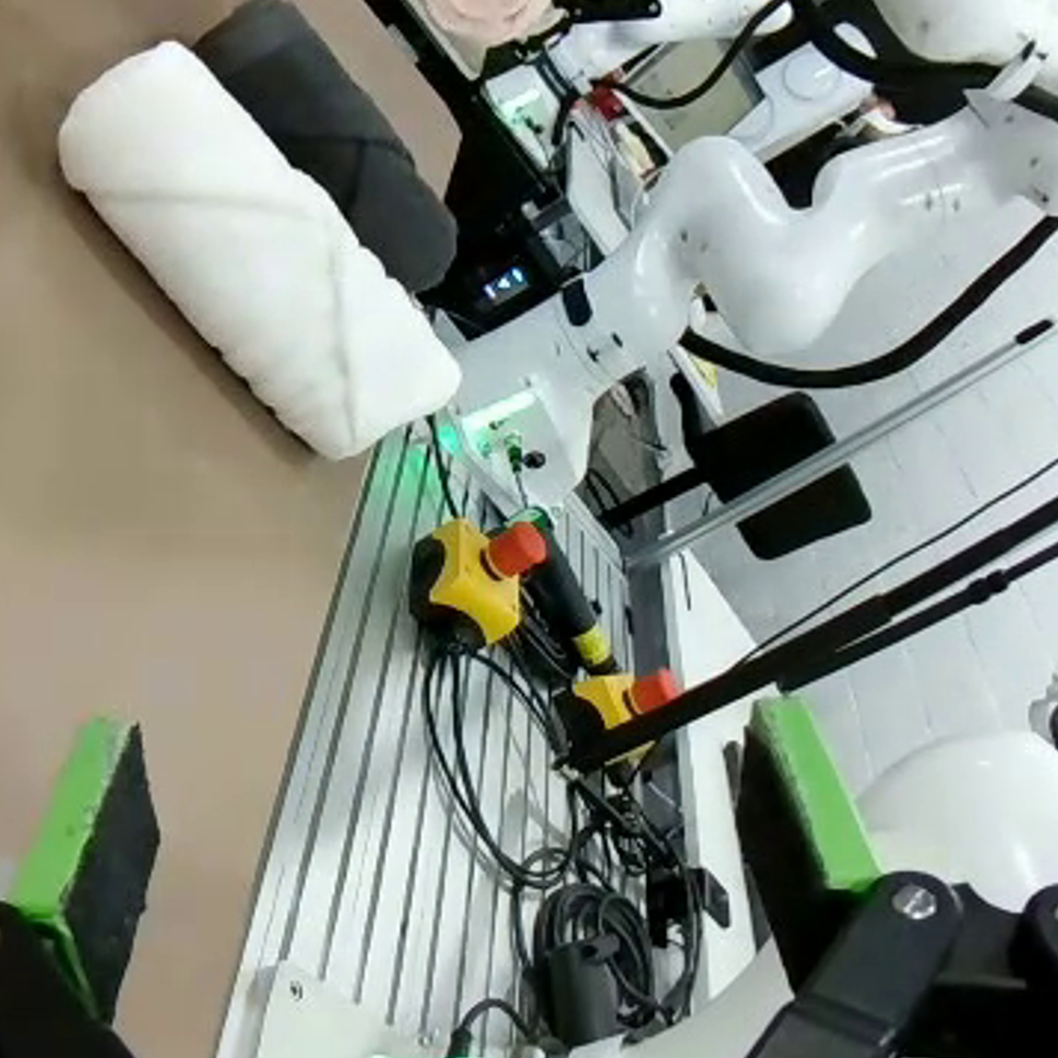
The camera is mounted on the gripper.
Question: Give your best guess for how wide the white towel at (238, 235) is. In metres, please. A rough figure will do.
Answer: 0.08

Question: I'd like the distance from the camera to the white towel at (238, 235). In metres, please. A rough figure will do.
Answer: 0.46

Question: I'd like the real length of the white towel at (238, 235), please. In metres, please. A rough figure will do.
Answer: 0.21

